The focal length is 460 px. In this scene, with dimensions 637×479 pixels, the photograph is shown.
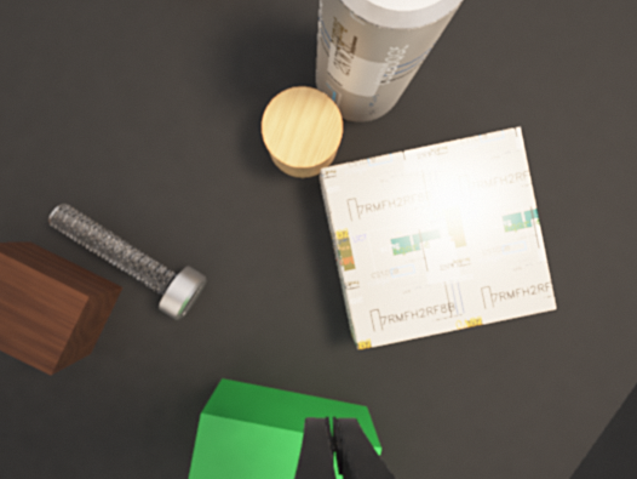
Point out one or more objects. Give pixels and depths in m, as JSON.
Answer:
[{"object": "cylinder", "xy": [302, 131], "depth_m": 0.244}, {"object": "bolt", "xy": [132, 261], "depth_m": 0.263}, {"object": "box", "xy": [437, 238], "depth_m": 0.250}, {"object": "can", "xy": [386, 4], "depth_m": 0.152}, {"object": "block", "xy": [256, 454], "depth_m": 0.229}]

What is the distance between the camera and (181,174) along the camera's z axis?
284 millimetres

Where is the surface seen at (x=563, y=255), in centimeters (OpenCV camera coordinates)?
(15.2, 1.0, 29.0)

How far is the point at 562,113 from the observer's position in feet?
0.950

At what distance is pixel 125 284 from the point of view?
28.4 cm

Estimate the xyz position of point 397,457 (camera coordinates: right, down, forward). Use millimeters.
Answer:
(49, 137, 288)

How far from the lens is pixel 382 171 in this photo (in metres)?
0.249

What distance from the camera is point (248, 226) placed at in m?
0.285

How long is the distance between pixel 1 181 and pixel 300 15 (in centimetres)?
21.2

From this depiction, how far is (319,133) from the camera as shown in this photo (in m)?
0.245

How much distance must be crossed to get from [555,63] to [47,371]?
343 mm

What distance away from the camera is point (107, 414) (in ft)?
0.931

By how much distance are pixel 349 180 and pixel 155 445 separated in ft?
0.668

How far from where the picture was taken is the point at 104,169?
11.14 inches
